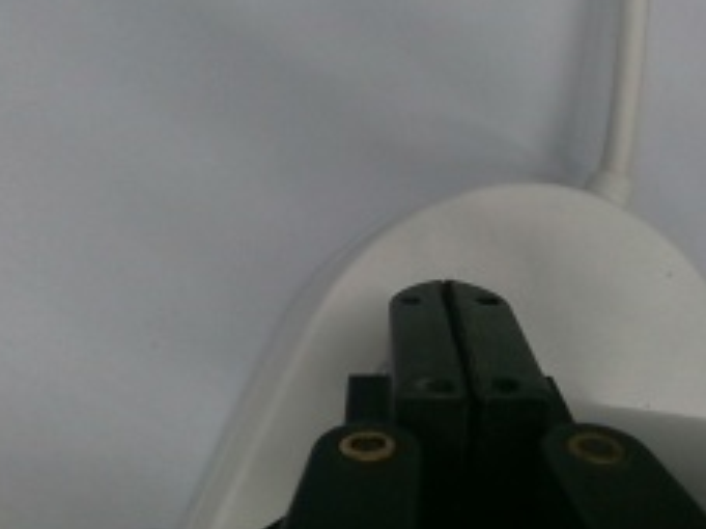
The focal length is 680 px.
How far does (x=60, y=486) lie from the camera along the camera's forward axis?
0.406ft

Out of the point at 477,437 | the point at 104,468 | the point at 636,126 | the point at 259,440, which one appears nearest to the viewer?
the point at 477,437

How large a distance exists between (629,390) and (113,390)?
3.96 inches

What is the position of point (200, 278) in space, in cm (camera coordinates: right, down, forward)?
(-3.0, 0.3, 13.5)

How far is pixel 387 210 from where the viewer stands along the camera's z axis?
5.79 inches

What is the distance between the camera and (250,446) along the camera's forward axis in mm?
99

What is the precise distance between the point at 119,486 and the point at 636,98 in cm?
14.3

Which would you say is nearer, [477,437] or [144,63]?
[477,437]

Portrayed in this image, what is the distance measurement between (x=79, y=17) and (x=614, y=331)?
12.2 centimetres

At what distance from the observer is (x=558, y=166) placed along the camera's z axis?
0.526ft

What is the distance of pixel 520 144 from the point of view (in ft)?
0.518

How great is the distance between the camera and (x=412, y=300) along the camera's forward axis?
102 mm

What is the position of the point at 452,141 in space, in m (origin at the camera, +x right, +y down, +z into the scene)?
(0.023, -0.028, 0.153)

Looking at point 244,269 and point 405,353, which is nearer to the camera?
point 405,353

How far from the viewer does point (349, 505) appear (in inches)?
2.40

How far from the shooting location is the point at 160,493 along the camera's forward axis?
12.8cm

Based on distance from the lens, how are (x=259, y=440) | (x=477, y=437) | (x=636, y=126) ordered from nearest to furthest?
(x=477, y=437), (x=259, y=440), (x=636, y=126)

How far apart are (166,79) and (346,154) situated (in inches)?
1.55

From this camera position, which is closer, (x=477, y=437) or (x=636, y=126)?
(x=477, y=437)

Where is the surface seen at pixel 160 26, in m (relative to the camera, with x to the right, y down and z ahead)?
(-0.039, -0.048, 0.138)

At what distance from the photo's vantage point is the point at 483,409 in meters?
0.073

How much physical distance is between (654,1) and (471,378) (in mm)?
141
